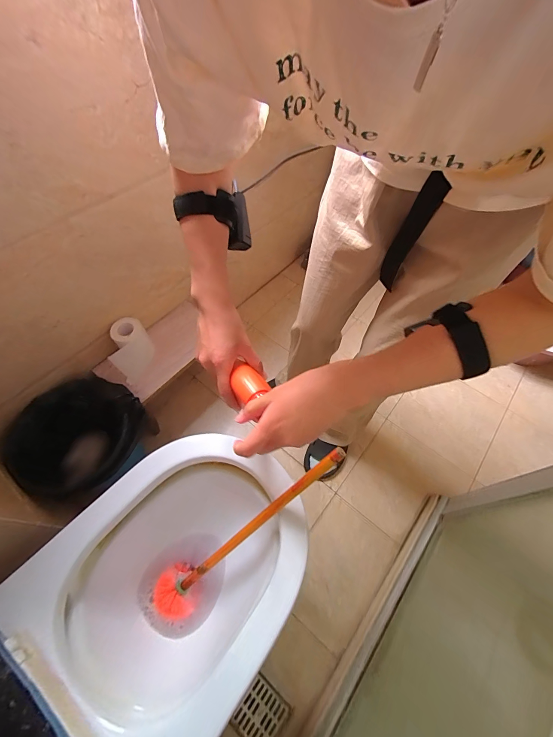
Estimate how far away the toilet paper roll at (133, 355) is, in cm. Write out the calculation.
Endpoints: (131, 317), (131, 385)
Real span ~ 18.2 cm
Apparent span = 385 - 317 = 68 px
Focal length ~ 310 px
Distance from the camera = focal length * real span / apparent span = 310 * 18.2 / 68 = 83.0 cm
